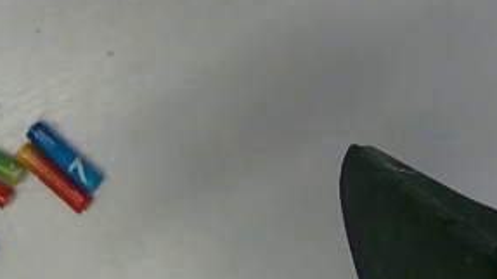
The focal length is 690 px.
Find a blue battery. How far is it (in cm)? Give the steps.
Position in the image: (45, 139)
Endpoints: (31, 127), (97, 186)
Span in pixels = √((97 - 31)² + (186 - 127)²) = 89 px
Actual span ≈ 4.3 cm
Depth = focal length · actual span / span in pixels = 690 · 4.3 / 89 = 33.3 cm
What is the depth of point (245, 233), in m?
0.334
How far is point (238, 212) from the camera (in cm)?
33.4
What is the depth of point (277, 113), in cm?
33.4
